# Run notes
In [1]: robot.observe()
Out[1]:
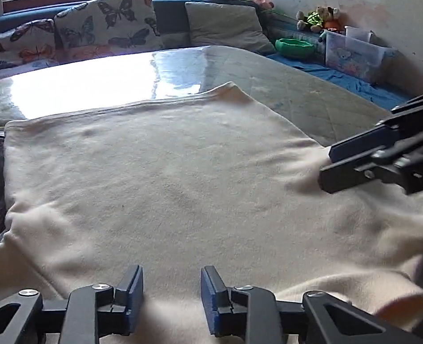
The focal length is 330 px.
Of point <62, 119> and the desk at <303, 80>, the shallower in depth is point <62, 119>.
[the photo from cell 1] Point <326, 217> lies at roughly 8.6 inches from the camera.
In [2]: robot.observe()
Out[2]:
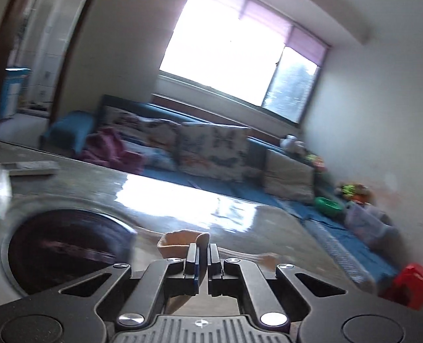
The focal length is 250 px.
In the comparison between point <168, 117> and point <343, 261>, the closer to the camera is point <343, 261>.
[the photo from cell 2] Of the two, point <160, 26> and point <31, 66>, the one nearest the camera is point <160, 26>.
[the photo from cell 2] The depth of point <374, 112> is 82.8 inches.
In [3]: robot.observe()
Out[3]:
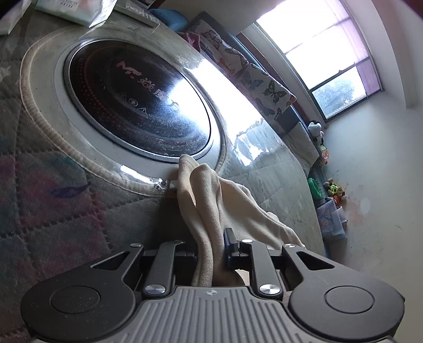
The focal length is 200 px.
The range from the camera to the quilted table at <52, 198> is 3.6 inches.
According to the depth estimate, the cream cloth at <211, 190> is 6.1 inches from the camera.
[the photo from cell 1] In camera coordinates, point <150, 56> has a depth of 23.1 inches.
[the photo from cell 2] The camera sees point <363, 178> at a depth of 83.9 inches.
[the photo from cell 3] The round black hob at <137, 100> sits 7.7 inches from the camera.
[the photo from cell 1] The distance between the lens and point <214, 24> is 81.8 inches.
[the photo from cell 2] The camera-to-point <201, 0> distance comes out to 89.2 inches.
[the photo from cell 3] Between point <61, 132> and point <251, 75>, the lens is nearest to point <61, 132>.
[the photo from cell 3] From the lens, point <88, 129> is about 5.3 inches away.
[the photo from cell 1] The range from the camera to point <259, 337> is 2.9 inches.
